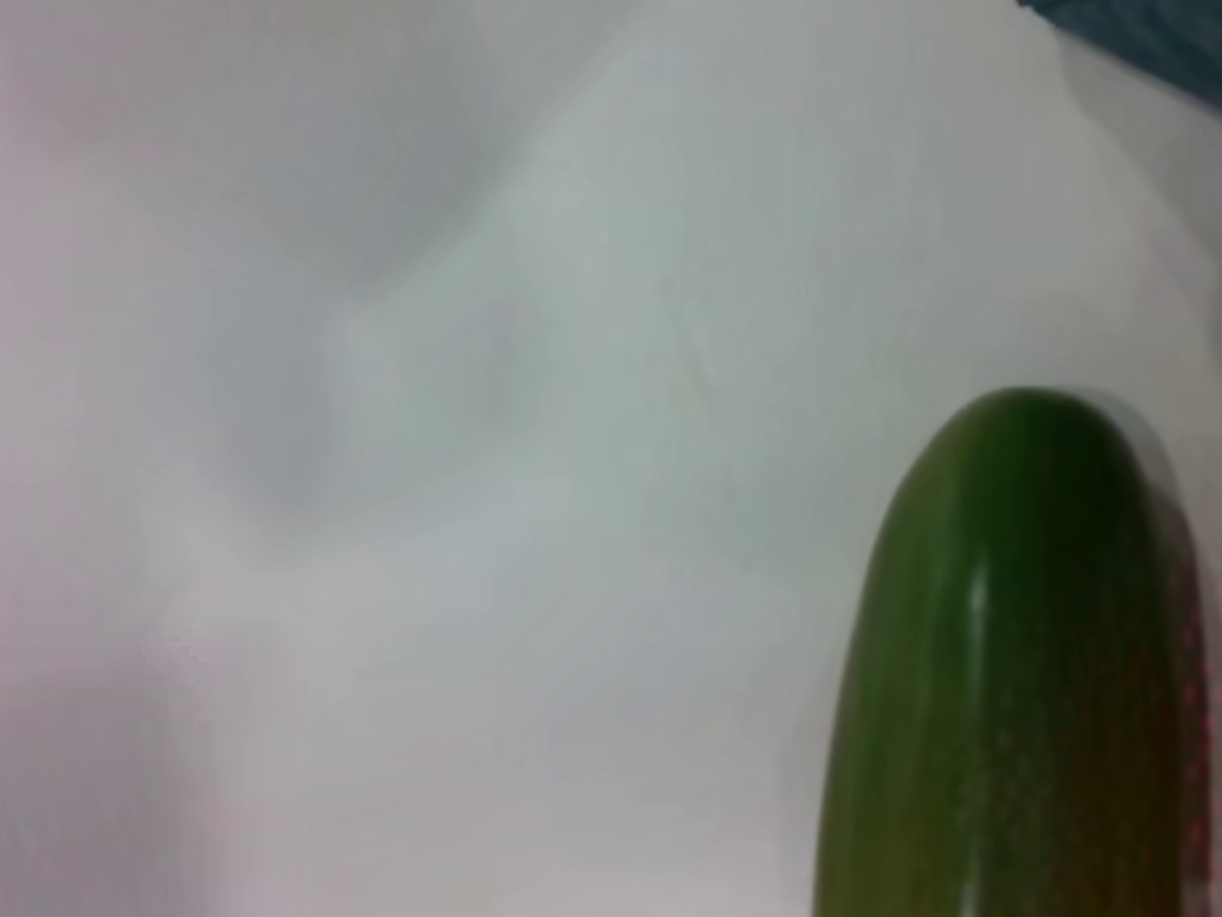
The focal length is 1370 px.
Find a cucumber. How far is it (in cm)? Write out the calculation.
Pixel: (1004, 820)
Endpoints: (847, 672), (1175, 672)
Size in the image = 1175 − 847 = 328 px
Physical size ≈ 4.7 cm
Distance from the camera = focal length × physical size / size in the image = 1370 × 4.7 / 328 = 19.6 cm
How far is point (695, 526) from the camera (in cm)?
25.3
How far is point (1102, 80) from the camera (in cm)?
23.7
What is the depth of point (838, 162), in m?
0.251
